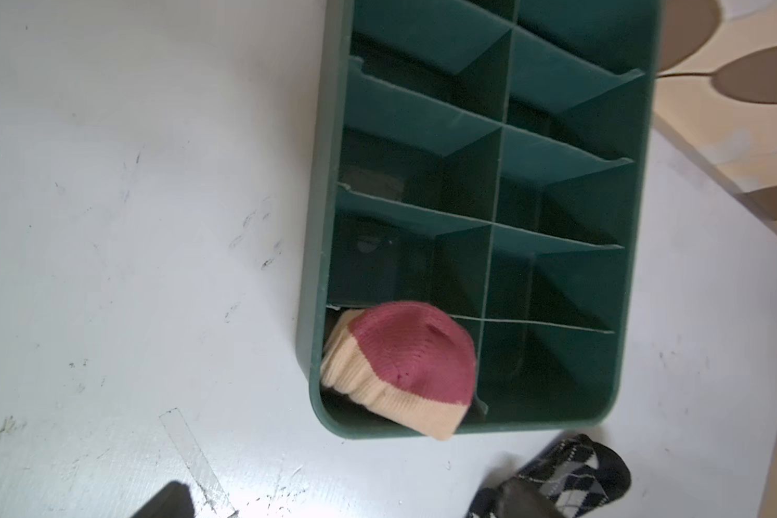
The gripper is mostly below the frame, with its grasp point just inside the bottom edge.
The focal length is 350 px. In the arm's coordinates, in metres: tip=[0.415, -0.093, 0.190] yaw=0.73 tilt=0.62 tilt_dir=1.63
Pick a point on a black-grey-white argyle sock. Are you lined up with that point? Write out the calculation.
Black-grey-white argyle sock: pixel (581, 474)
Going straight down, the gripper lands at: (251, 384)
Error right in the picture ≈ 0.323 m
Error up in the picture ≈ -0.109 m
Picture right, in the arm's axes = (cos(yaw), sin(yaw)) = (cos(0.73), sin(0.73)) = (0.745, 0.667)
Picture up, in the arm's axes = (-sin(yaw), cos(yaw)) = (-0.667, 0.745)
Move = error right · picture right + error up · picture up = 0.323 · (0.745, 0.667) + (-0.109) · (-0.667, 0.745) = (0.313, 0.134) m
Target = tip + move = (0.415, -0.093) + (0.313, 0.134) = (0.728, 0.041) m
Length of the move = √(0.313² + 0.134²) = 0.340 m
Lined up (within 0.02 m)? 0.340 ≥ 0.02, so no
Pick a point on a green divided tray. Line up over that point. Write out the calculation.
Green divided tray: pixel (487, 94)
Going straight down, the gripper lands at: (251, 384)
Error right in the picture ≈ 0.145 m
Error up in the picture ≈ 0.187 m
Picture right, in the arm's axes = (cos(yaw), sin(yaw)) = (cos(0.73), sin(0.73)) = (0.745, 0.667)
Picture up, in the arm's axes = (-sin(yaw), cos(yaw)) = (-0.667, 0.745)
Move = error right · picture right + error up · picture up = 0.145 · (0.745, 0.667) + 0.187 · (-0.667, 0.745) = (-0.017, 0.236) m
Target = tip + move = (0.415, -0.093) + (-0.017, 0.236) = (0.398, 0.143) m
Length of the move = √((-0.017)² + 0.236²) = 0.237 m
Lined up to begin with (within 0.02 m)? 0.237 ≥ 0.02, so no
